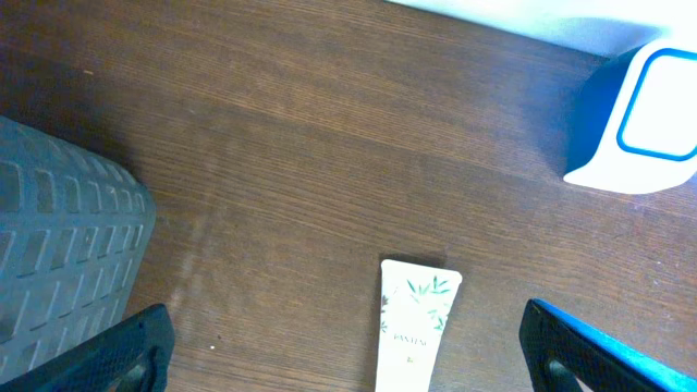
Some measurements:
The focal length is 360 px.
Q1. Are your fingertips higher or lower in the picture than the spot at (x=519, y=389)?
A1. higher

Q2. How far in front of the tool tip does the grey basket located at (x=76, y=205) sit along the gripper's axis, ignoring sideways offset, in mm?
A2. 120 mm

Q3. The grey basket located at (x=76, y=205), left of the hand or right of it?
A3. left

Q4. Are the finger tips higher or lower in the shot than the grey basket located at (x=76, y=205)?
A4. lower

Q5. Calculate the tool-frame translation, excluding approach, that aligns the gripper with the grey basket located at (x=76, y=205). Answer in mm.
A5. left by 168 mm and down by 27 mm

